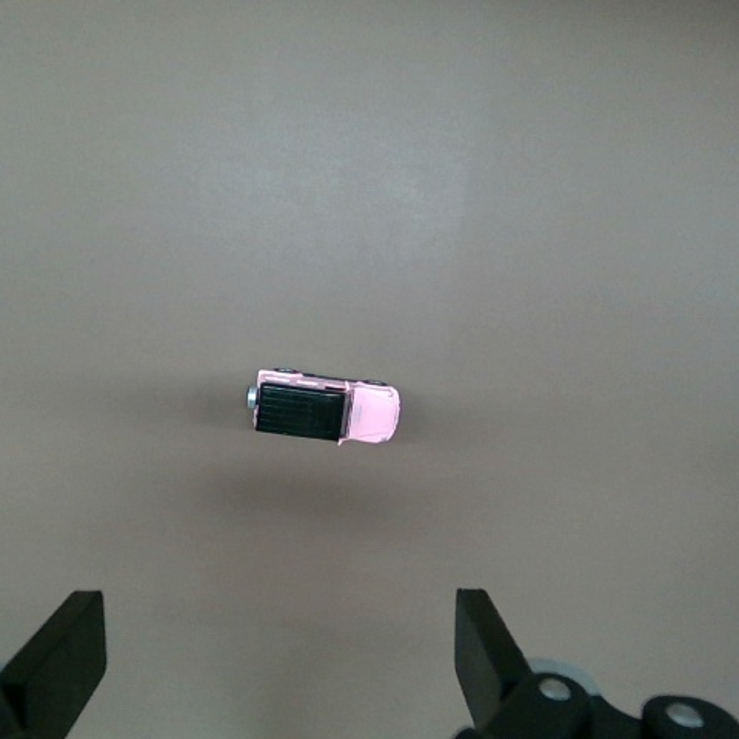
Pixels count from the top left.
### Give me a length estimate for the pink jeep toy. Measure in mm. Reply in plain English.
Roughly 127 millimetres.

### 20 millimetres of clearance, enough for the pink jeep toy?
no

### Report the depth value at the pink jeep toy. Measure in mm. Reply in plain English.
It's roughly 486 millimetres from the lens.

